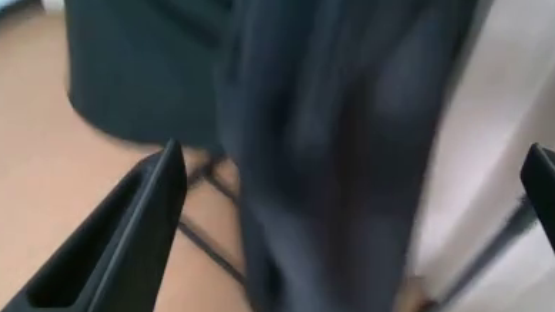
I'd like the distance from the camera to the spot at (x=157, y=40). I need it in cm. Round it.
53
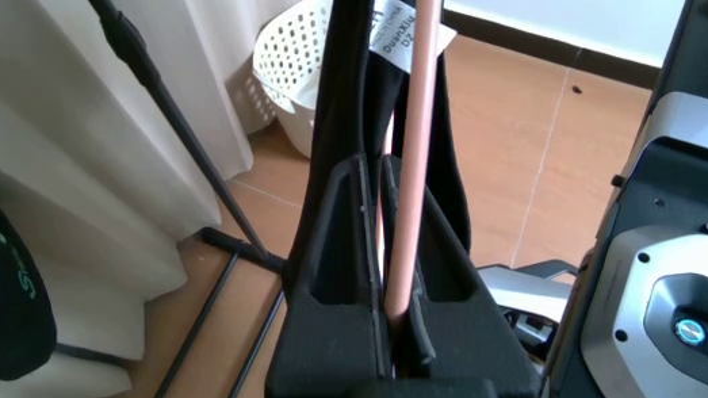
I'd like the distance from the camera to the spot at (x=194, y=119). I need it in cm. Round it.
100
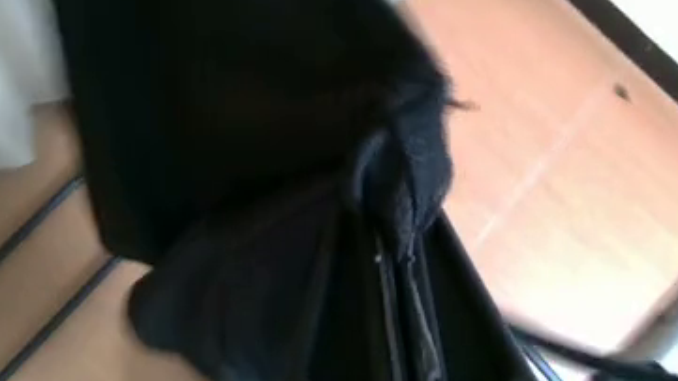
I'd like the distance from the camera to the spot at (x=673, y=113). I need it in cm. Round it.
147
